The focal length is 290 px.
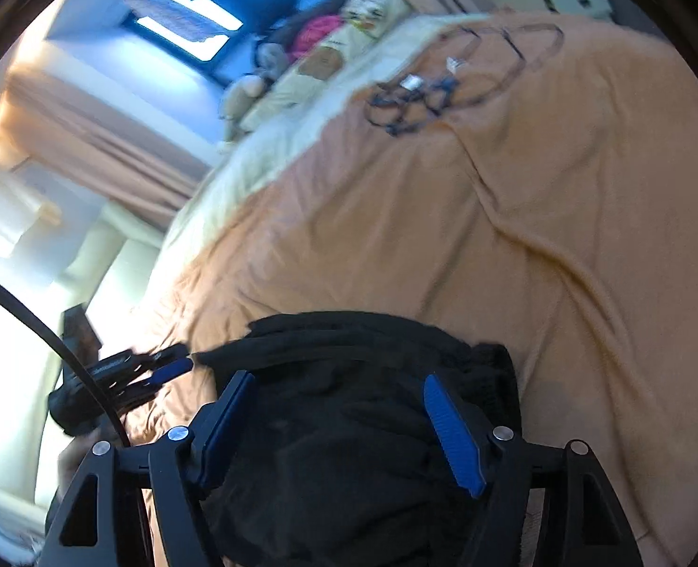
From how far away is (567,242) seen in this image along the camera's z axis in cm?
14.4

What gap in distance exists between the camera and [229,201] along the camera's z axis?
0.784 meters

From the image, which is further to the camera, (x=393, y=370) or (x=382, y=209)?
(x=382, y=209)

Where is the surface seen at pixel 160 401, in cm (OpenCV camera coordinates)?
(-45.9, 27.7, 57.6)

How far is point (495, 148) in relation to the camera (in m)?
0.221

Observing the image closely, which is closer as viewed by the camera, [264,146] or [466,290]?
[466,290]

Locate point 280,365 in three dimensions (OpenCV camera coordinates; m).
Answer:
(-0.060, 0.071, 0.249)

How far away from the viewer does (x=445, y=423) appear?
8.5 centimetres

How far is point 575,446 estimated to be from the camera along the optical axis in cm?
5.9

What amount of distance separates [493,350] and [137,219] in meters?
1.868

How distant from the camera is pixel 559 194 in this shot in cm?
16.0

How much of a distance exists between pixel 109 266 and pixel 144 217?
0.395 meters

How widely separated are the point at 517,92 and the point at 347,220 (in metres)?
0.244

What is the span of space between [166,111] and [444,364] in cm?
169.2

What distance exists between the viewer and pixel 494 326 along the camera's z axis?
0.164m

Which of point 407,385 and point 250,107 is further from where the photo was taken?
point 250,107

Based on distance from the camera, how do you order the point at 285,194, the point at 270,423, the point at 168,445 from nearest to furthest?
the point at 168,445 → the point at 270,423 → the point at 285,194

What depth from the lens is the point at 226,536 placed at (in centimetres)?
17.7

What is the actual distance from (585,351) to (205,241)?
915mm

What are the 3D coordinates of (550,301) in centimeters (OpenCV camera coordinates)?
(11.6, 0.7, 14.2)

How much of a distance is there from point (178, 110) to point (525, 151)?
5.575 ft

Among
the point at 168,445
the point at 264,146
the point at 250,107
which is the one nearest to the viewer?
the point at 168,445

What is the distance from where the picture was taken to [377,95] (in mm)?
491
